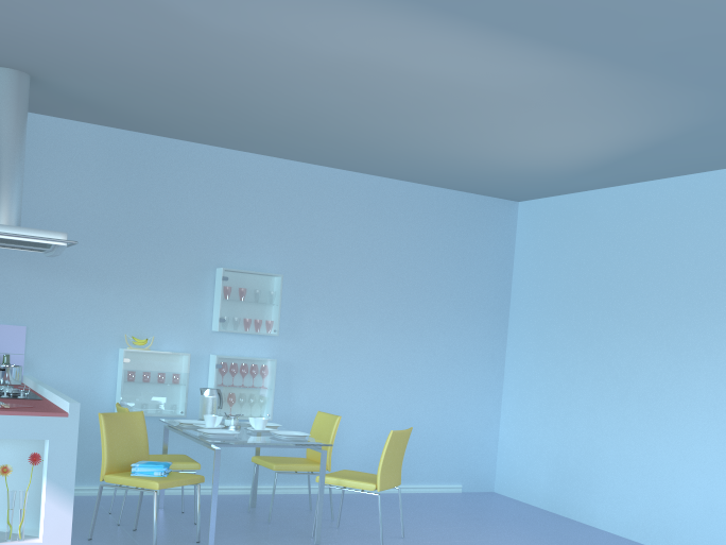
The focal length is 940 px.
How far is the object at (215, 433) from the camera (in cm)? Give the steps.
Endpoints: (197, 433), (240, 434)
Real size ≈ 25.3 cm
Size in pixels = √((240 - 197)² + (434 - 433)²) = 43 px
Depth = focal length × real size / size in pixels = 940 × 25.3 / 43 = 553.1 cm
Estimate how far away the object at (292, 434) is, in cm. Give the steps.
Endpoints: (271, 433), (310, 435)
Real size ≈ 23.7 cm
Size in pixels = √((310 - 271)² + (435 - 433)²) = 39 px
Depth = focal length × real size / size in pixels = 940 × 23.7 / 39 = 571.2 cm
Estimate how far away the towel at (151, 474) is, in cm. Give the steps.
Endpoints: (131, 473), (171, 473)
Real size ≈ 21.7 cm
Size in pixels = 171 - 131 = 40 px
Depth = focal length × real size / size in pixels = 940 × 21.7 / 40 = 509.9 cm
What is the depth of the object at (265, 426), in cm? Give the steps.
Endpoints: (242, 424), (280, 426)
Real size ≈ 25.4 cm
Size in pixels = √((280 - 242)² + (426 - 424)²) = 38 px
Depth = focal length × real size / size in pixels = 940 × 25.4 / 38 = 628.3 cm
